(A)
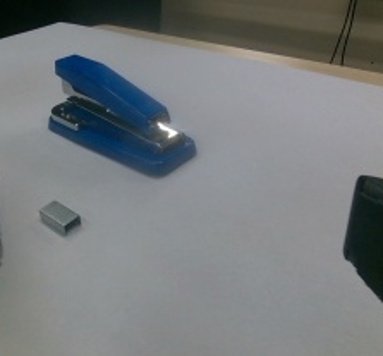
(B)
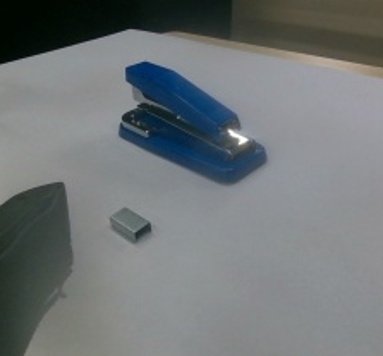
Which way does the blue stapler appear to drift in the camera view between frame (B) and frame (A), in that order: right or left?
Left.
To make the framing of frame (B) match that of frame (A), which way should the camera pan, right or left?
Right.
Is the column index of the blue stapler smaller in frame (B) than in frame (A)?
No.
